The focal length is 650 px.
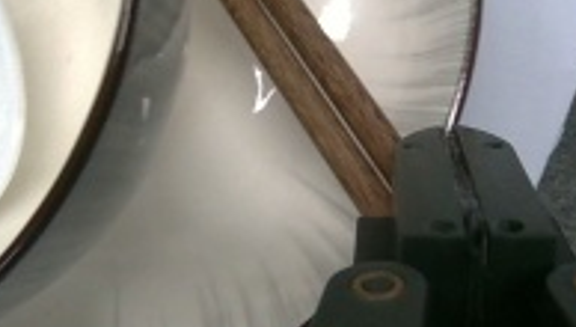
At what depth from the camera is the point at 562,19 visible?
0.151 metres

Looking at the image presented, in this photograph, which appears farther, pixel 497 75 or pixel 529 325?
pixel 497 75

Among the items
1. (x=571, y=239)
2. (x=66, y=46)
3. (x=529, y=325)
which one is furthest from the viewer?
(x=571, y=239)

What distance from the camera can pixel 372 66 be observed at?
142mm

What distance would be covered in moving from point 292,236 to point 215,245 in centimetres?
1.8

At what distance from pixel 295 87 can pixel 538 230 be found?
0.053 meters

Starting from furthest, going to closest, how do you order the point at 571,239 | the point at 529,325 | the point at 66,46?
1. the point at 571,239
2. the point at 66,46
3. the point at 529,325

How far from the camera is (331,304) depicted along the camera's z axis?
69 mm

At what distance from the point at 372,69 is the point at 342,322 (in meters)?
0.086

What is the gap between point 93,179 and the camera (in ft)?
0.299

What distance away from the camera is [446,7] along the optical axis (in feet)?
0.422

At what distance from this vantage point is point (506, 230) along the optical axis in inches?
3.05

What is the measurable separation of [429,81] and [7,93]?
0.264ft

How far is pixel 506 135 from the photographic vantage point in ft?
0.491

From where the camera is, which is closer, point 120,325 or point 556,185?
point 120,325

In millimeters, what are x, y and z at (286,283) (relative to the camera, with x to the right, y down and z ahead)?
(0, 24, 132)

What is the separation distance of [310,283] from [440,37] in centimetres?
5.6

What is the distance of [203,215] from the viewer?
0.149 meters

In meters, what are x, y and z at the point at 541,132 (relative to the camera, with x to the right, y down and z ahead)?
(0.062, -0.008, 0.149)

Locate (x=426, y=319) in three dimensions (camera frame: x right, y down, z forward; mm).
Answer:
(14, 16, 66)

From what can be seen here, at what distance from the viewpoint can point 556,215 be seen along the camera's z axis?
742mm

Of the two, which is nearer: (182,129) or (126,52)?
(126,52)
